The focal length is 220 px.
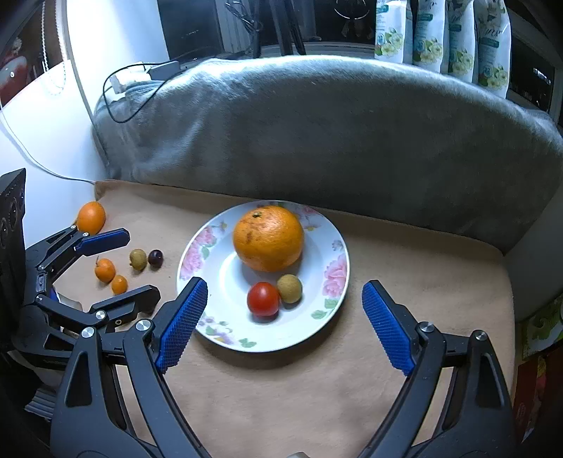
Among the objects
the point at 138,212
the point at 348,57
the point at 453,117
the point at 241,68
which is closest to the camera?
the point at 453,117

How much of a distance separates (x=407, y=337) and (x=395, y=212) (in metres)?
0.19

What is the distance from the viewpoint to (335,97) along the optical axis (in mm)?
164

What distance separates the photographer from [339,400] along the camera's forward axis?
0.441 ft

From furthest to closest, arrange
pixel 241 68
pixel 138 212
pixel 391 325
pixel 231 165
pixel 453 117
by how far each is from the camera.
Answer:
pixel 138 212
pixel 231 165
pixel 241 68
pixel 453 117
pixel 391 325

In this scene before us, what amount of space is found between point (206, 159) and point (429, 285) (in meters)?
0.30

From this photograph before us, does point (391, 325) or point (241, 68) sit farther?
point (241, 68)

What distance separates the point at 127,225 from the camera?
1.055 ft

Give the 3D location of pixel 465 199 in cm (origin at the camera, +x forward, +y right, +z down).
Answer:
(17.3, 19.8, -2.6)

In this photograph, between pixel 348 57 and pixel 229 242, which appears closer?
pixel 348 57

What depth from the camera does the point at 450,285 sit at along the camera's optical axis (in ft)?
0.59

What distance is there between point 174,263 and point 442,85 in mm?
355

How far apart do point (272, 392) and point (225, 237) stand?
0.594 feet

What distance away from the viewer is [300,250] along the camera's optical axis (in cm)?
21.5

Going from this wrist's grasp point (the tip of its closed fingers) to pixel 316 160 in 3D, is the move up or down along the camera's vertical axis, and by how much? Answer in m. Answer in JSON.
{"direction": "up", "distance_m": 0.101}

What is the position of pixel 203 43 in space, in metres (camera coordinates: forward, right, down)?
(0.637, -0.337, -0.759)

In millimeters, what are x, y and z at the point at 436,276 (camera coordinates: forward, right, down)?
(190, 170, 60)

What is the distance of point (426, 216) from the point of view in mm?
214

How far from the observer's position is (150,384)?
1.61 inches

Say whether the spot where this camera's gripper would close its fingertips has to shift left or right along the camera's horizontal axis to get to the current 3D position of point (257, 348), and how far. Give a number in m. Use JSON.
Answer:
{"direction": "left", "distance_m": 0.022}

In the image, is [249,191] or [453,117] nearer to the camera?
[453,117]

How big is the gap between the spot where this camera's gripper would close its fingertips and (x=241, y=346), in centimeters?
7.8

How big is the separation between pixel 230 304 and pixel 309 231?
116 mm

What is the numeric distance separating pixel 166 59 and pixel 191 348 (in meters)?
0.74

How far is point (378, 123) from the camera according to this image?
0.546 feet

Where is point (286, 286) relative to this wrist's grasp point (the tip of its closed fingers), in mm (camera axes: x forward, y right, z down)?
(66, 2, 22)

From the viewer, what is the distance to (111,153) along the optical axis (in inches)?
14.77
